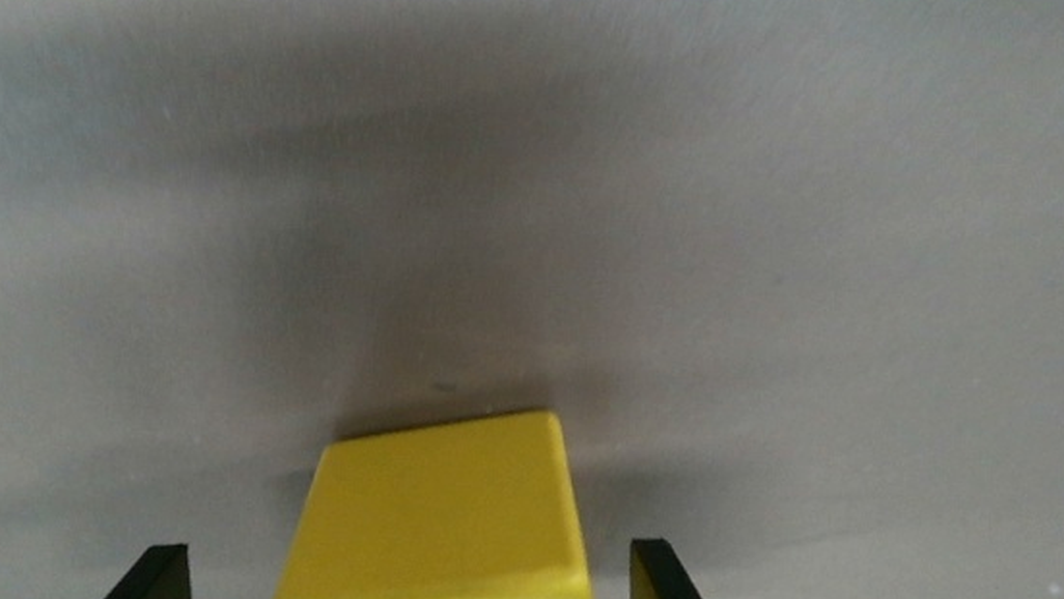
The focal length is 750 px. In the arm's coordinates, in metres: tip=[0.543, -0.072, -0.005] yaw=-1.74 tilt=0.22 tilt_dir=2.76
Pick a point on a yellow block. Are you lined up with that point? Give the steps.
Yellow block: pixel (439, 592)
Going straight down, the gripper lands at: (411, 555)
Offset right in the picture ≈ 0.009 m
Offset up in the picture ≈ 0.028 m (measured in the arm's xy plane; from this camera angle, the point appears below the landing spot)
Picture right, in the arm's axes = (cos(yaw), sin(yaw)) = (cos(-1.74), sin(-1.74)) = (-0.168, -0.986)
Picture up, in the arm's axes = (-sin(yaw), cos(yaw)) = (0.986, -0.168)
Move = offset right × picture right + offset up × picture up = 0.009 × (-0.168, -0.986) + 0.028 × (0.986, -0.168) = (0.026, -0.014) m
New position = tip + move = (0.543, -0.072) + (0.026, -0.014) = (0.569, -0.086) m
Length of the move = √(0.026² + (-0.014)²) = 0.030 m
Lined up (within 0.02 m)? 0.030 ≥ 0.02, so no
